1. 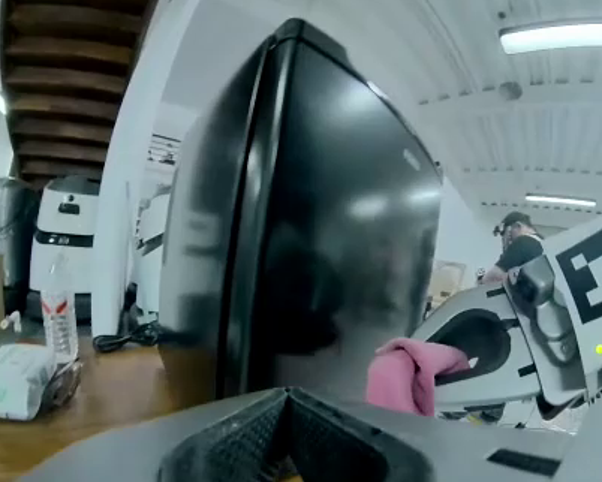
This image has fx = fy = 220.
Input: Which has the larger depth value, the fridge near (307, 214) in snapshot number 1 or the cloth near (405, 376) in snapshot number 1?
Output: The fridge.
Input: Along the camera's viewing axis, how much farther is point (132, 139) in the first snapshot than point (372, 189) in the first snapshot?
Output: Something like 68.7cm.
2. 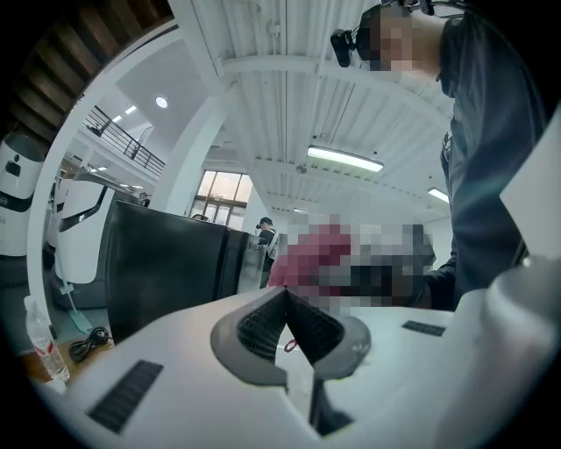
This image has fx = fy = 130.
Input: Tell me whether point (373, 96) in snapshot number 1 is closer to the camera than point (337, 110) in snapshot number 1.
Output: No.
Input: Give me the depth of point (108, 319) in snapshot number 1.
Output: Somewhere near 87.5cm.
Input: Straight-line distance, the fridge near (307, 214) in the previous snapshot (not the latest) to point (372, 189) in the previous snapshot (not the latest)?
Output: ~10.4cm
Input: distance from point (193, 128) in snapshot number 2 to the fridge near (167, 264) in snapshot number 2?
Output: I get 143.6cm.
